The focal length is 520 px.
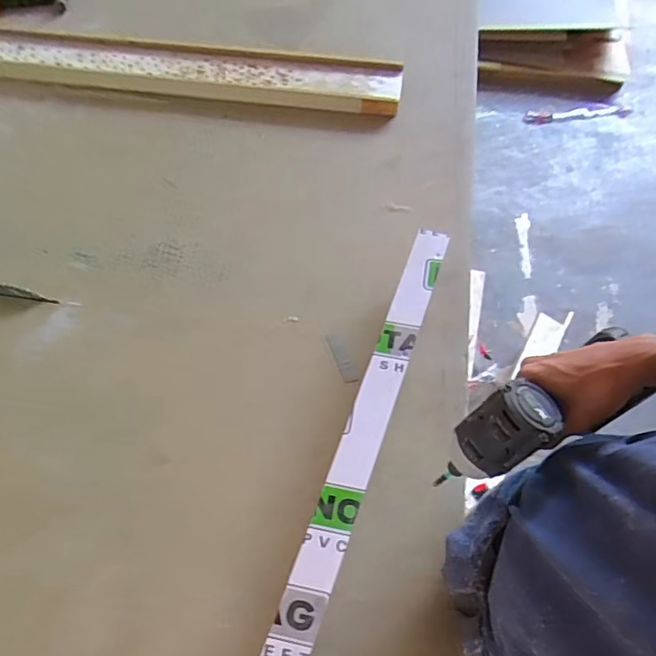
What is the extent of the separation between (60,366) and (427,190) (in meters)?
0.636

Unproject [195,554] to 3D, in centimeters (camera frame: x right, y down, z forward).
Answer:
(-15.9, 27.1, 57.3)

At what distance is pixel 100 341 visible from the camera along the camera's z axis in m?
0.730

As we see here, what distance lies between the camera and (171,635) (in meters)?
0.520

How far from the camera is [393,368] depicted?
0.665 metres

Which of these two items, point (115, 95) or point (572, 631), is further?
point (115, 95)

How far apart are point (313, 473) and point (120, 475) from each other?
0.247 meters

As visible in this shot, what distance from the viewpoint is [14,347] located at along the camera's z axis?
2.342ft

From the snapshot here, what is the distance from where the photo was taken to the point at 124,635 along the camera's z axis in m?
0.515

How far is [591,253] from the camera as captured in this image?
179.7 centimetres

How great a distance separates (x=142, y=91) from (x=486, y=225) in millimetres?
1232

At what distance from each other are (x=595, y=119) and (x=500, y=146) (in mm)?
349

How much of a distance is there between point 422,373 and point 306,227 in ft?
1.024

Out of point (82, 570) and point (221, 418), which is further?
point (221, 418)

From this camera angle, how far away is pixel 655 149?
198.0 cm

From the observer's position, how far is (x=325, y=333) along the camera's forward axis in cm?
76.5

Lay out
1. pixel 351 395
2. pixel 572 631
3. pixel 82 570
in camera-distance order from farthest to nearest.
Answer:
pixel 351 395
pixel 82 570
pixel 572 631

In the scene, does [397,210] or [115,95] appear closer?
[397,210]

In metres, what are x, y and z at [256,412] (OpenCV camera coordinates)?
(-0.101, 0.119, 0.695)

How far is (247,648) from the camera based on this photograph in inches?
20.58

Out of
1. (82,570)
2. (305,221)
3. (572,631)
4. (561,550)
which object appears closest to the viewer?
(572,631)

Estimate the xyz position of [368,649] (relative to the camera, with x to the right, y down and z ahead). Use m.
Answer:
(0.046, 0.360, 0.536)

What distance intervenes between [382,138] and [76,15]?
2.398ft
